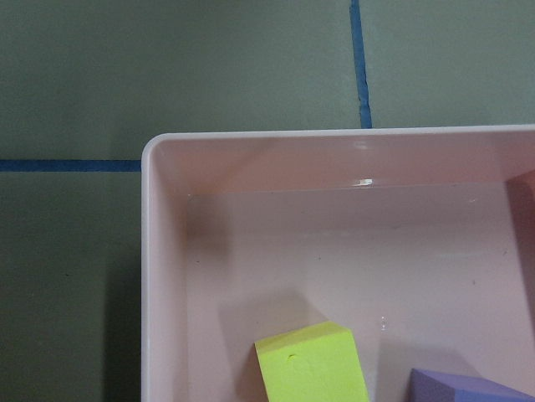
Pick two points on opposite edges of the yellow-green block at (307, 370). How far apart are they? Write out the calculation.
True span: about 6.0 cm
Endpoints: (264, 382), (358, 358)
Apparent span = sqrt((358 - 264)^2 + (382 - 358)^2) = 97 px
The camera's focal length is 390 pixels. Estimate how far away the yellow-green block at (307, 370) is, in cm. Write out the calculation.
Depth = focal length * true span / apparent span = 390 * 6.0 / 97 = 24.1 cm
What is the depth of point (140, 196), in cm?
31.7
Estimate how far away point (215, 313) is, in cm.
30.0
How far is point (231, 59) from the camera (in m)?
0.351
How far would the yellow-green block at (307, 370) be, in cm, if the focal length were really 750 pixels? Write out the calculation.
Depth = focal length * true span / apparent span = 750 * 6.0 / 97 = 46.4 cm
